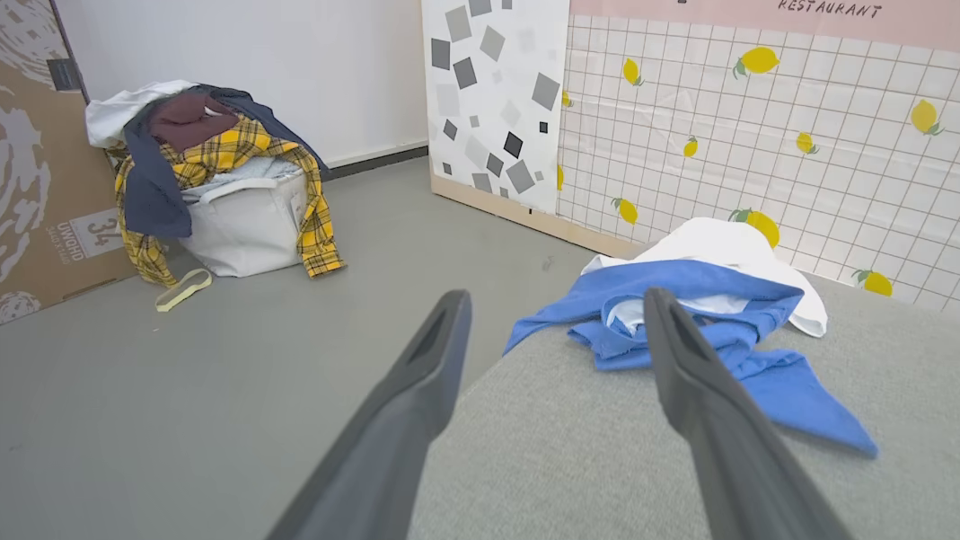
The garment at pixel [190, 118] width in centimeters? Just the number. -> 14.9
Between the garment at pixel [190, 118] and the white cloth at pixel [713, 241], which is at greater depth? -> garment
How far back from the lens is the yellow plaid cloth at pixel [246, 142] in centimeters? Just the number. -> 98.9
